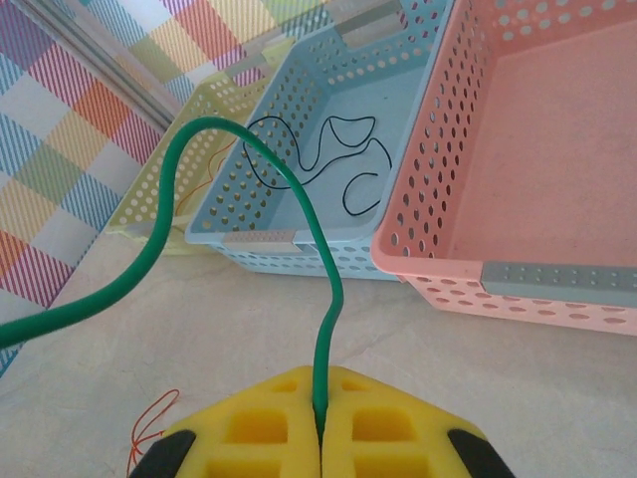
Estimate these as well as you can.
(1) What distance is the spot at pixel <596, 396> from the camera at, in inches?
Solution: Around 7.8in
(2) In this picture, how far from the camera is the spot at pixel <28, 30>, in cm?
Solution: Around 71.1cm
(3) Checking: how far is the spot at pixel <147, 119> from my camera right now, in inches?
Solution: Around 34.7in
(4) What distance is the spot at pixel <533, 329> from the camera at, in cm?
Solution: Around 23.1cm
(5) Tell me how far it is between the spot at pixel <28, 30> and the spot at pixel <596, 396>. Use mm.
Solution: Around 962mm
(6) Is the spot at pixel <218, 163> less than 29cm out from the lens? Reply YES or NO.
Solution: NO
